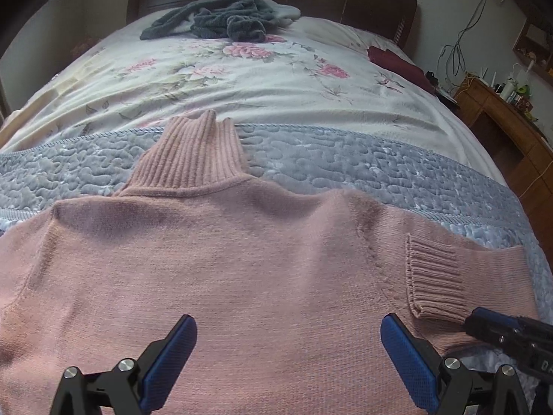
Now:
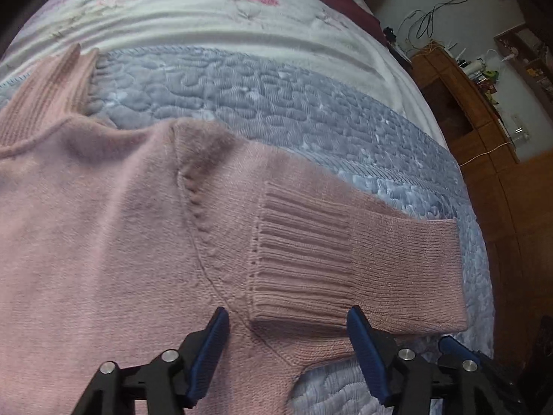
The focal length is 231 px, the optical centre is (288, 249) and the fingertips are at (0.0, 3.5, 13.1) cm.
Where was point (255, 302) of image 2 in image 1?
[415, 308]
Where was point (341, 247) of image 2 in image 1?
[454, 272]
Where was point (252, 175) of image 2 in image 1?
[396, 230]
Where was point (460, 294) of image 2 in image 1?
[532, 302]
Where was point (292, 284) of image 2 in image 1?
[434, 296]
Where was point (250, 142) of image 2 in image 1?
[388, 207]
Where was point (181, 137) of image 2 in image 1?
[351, 203]
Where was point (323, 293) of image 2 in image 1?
[450, 301]
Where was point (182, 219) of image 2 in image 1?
[365, 258]
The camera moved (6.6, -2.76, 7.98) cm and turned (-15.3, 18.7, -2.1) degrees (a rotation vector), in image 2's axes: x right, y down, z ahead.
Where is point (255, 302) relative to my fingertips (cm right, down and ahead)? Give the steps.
Same point in image 1: (415, 308)
Lens distortion: too large to triangulate
Estimated depth ≈ 12.8 cm
Right of the camera = (x − centre x) × depth / focal length = (255 − 288) × 12.8 / 231 = -1.8 cm
Down from the camera = (y − centre y) × depth / focal length = (302 − 249) × 12.8 / 231 = 2.9 cm
Offset = (right, down, depth) − fingertips = (-1.8, 2.9, 12.8) − (0.0, 3.5, 13.1) = (-1.8, -0.6, -0.3) cm
If I closed now, would that point be between the fingertips? yes
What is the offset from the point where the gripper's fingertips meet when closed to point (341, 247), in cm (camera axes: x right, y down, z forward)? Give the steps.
Same point in image 1: (454, 272)
Lens distortion: too large to triangulate
Estimated depth ≈ 16.6 cm
Right of the camera = (x − centre x) × depth / focal length = (341 − 288) × 16.6 / 231 = 3.8 cm
Down from the camera = (y − centre y) × depth / focal length = (247 − 249) × 16.6 / 231 = -0.1 cm
Offset = (right, down, depth) − fingertips = (3.8, -0.1, 16.6) − (0.0, 3.5, 13.1) = (3.8, -3.6, 3.5) cm
If I closed now, would that point be between the fingertips? no
